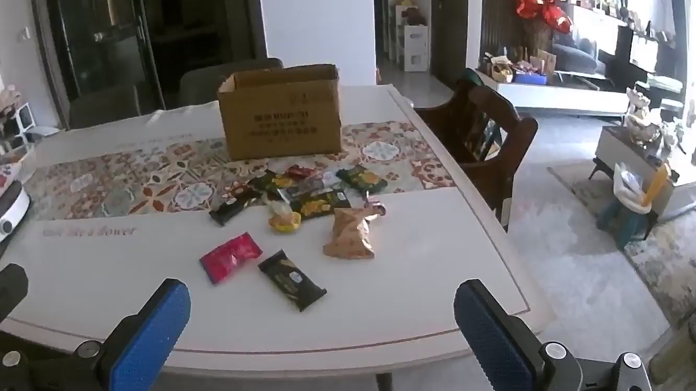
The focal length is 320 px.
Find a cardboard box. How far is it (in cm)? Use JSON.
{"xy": [275, 112], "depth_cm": 58.9}
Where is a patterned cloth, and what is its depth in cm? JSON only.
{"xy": [188, 175], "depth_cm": 62.0}
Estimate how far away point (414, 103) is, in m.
2.879
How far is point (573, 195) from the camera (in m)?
1.543
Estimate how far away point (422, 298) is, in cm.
34.9
